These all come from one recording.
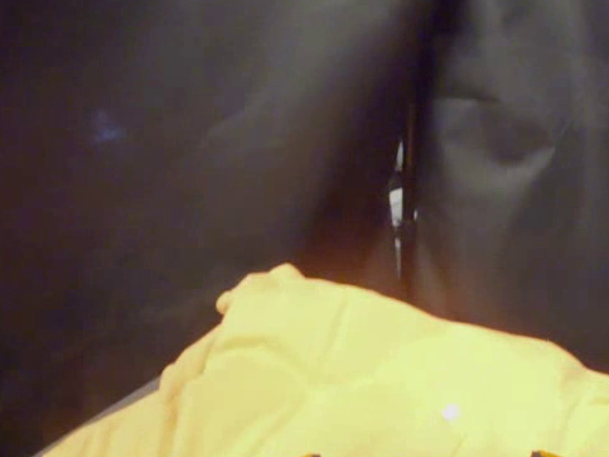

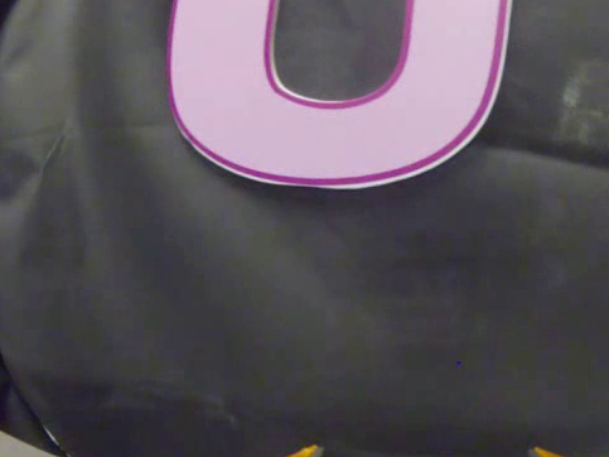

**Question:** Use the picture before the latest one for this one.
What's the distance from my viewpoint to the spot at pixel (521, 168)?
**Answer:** 40.4 centimetres

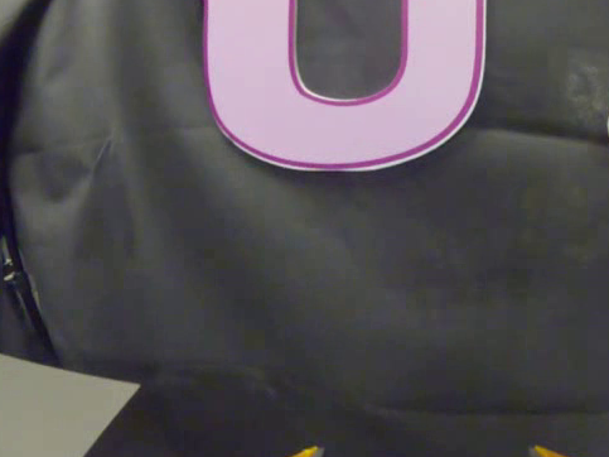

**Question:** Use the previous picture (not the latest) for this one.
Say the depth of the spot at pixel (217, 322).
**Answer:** 36.9 centimetres

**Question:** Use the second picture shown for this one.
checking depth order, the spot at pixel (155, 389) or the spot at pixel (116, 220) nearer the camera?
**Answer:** The spot at pixel (116, 220)

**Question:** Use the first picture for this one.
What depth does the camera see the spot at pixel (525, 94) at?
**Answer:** 38.0 centimetres

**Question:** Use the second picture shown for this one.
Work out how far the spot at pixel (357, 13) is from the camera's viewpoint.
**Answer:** 26.4 centimetres

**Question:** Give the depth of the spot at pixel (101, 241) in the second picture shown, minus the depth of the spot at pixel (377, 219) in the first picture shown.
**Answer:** -8.9 centimetres

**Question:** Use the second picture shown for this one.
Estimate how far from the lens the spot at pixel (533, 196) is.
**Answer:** 26.4 centimetres

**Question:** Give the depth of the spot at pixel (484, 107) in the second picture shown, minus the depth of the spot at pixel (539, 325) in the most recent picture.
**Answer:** -9.3 centimetres

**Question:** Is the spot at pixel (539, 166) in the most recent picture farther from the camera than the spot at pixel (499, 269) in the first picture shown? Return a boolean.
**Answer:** False

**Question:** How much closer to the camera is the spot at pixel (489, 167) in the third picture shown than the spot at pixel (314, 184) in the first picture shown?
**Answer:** 8.7 centimetres

